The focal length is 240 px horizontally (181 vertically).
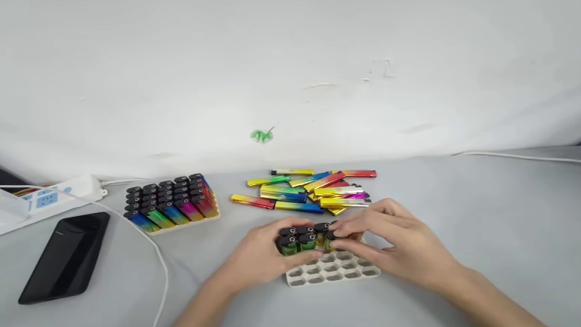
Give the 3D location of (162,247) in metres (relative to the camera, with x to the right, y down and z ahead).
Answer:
(-0.197, 0.171, 0.345)

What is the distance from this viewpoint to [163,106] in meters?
0.453

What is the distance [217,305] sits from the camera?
235 mm

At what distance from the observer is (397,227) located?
0.759 feet

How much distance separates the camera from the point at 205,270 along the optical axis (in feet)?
1.046

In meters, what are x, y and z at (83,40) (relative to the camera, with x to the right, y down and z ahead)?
(-0.369, -0.289, 0.423)

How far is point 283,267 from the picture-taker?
26.0 cm

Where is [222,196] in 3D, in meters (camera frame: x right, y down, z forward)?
(-0.124, 0.079, 0.421)

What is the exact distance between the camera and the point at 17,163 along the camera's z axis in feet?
1.506

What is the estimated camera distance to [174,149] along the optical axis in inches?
18.47

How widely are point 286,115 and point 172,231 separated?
322 mm

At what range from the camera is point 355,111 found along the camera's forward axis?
44.2 centimetres

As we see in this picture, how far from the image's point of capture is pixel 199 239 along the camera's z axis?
13.91 inches
